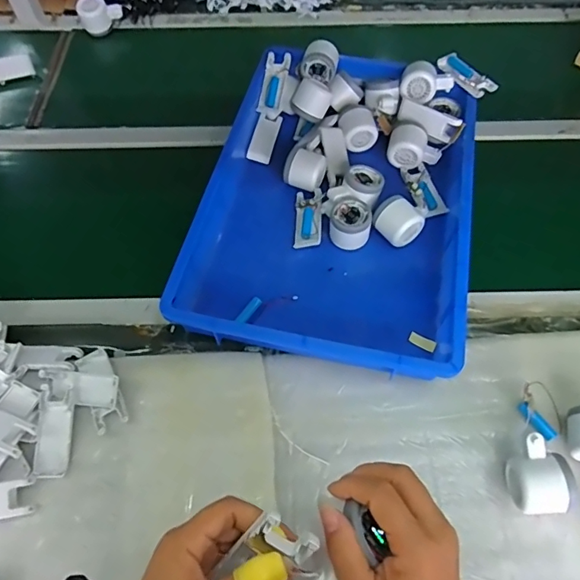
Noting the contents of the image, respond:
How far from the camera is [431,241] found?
0.69 m

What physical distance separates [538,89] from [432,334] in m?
0.65

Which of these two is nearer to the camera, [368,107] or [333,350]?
[333,350]

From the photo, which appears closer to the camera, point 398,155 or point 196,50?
point 398,155

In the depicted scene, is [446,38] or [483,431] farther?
[446,38]

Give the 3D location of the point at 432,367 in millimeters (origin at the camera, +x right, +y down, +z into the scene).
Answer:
(160, 87, 528)

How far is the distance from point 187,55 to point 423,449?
91.1 centimetres

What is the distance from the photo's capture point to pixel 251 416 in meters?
0.58

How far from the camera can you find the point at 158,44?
1005 millimetres

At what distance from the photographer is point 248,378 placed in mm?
595

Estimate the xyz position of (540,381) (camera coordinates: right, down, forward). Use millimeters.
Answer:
(308, 113, 578)

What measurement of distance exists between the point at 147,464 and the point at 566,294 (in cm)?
59.8

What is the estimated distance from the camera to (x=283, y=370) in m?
0.60

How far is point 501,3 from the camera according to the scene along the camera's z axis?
1.00 m

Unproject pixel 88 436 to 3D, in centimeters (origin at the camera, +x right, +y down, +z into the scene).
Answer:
(-23.7, 17.3, 55.4)

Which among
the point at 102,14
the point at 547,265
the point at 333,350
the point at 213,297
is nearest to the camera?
the point at 333,350

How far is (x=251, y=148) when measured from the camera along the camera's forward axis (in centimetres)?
77.0

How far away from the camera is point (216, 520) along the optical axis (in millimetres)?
304

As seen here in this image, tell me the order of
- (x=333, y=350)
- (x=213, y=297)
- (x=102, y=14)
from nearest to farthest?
(x=333, y=350) → (x=213, y=297) → (x=102, y=14)

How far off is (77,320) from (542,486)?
597mm

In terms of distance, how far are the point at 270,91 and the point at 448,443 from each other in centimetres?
60.9

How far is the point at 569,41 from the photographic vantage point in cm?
95.8

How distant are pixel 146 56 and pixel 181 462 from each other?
2.820ft
